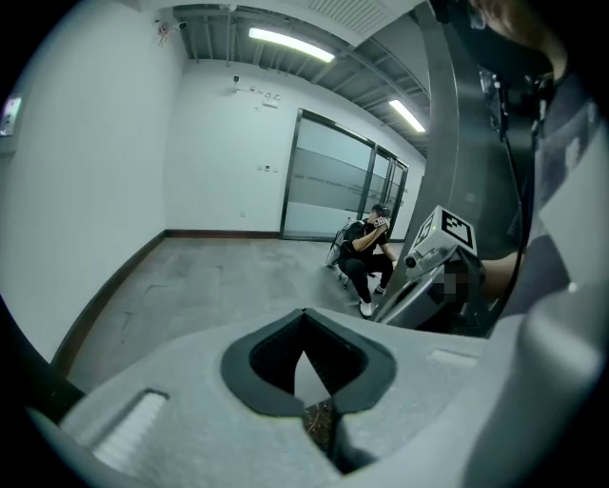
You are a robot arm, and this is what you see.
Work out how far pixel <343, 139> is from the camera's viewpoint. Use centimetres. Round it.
269 centimetres
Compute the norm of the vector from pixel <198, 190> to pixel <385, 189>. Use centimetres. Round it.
442 centimetres
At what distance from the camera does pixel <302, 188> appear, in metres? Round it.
2.77 metres
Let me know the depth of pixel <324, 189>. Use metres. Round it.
2.96 metres
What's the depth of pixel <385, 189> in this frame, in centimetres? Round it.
361 centimetres
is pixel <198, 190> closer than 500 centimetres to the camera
yes
